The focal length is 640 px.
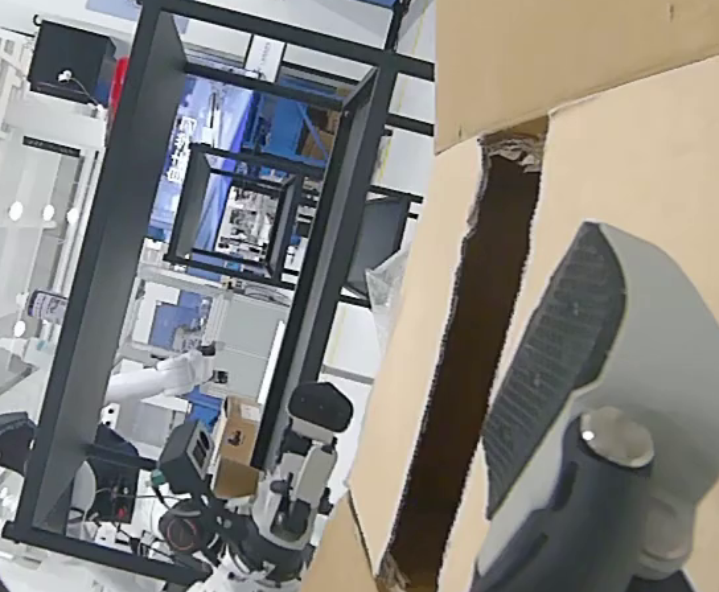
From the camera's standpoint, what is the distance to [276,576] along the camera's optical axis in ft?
1.78

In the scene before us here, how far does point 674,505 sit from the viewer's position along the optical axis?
90 mm

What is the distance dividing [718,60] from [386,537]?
0.27 m

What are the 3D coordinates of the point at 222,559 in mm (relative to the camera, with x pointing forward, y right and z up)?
(561, -122, -230)

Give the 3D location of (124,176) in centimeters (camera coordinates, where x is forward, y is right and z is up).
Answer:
(83.2, -32.8, 14.5)

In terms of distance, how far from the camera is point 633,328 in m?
0.09

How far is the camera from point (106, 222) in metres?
0.81

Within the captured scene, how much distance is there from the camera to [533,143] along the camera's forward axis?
31.2 cm

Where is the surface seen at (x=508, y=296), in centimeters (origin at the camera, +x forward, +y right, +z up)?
(34.7, 7.3, -0.6)

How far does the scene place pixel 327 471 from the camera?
1.848ft

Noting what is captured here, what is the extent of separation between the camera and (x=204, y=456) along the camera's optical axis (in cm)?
57.5

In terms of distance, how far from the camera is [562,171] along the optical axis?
244 mm

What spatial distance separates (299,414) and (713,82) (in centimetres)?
47.0

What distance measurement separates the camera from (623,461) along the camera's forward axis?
8.2 cm
